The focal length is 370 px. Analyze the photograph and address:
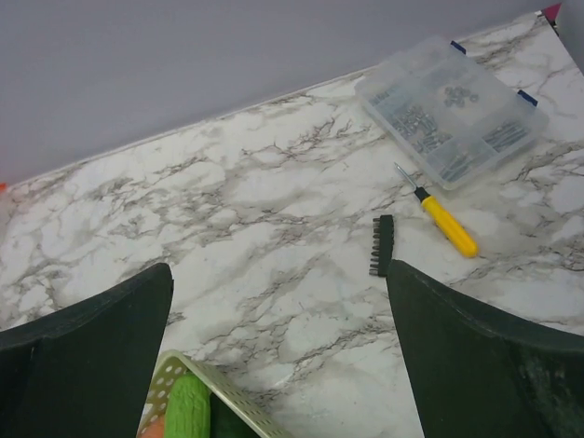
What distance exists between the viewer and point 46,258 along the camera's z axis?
611 mm

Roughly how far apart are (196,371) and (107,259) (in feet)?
0.98

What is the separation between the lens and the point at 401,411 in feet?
1.18

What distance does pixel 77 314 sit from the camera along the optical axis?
0.299ft

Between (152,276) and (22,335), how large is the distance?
0.164 ft

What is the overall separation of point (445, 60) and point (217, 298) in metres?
0.44

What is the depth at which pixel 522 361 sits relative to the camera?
0.06 meters

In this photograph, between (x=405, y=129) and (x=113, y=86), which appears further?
(x=113, y=86)

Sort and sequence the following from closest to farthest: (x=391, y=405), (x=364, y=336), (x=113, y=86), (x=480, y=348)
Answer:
(x=480, y=348), (x=391, y=405), (x=364, y=336), (x=113, y=86)

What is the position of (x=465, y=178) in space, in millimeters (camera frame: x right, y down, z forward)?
(195, -46, 411)

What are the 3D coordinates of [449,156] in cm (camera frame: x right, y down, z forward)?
(18.7, -7.5, 43.3)

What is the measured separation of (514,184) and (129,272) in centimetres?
52.9

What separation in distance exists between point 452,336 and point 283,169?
45.9 cm

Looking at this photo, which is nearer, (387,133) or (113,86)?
(387,133)

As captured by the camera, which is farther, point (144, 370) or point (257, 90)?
point (257, 90)

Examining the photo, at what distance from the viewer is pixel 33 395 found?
0.224ft

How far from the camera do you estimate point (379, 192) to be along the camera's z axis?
47.0 cm

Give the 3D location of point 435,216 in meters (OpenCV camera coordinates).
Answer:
(0.165, -0.003, 0.419)

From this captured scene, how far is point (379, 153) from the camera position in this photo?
494mm

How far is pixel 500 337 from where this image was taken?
0.231ft

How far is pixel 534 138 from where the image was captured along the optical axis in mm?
403

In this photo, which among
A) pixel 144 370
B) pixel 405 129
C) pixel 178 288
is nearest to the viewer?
pixel 144 370

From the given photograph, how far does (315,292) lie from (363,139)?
22.3 centimetres
